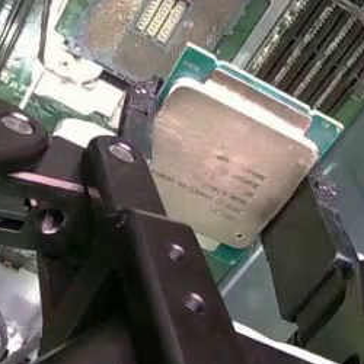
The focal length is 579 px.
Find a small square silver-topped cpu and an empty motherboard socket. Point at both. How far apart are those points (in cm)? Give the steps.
Small square silver-topped cpu: at (243, 175), depth ~ 15.0 cm
Empty motherboard socket: at (144, 5), depth ~ 21.4 cm
Offset across the image ~ 7.1 cm
Depth offset = 21.4 - 15.0 = 6.4 cm
Straight-line distance = sqrt(offset across the image**2 + depth offset**2) = sqrt(7.1**2 + 6.4**2) = 9.6 cm
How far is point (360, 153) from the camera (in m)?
0.229
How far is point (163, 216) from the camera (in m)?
0.096
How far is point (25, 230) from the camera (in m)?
0.105
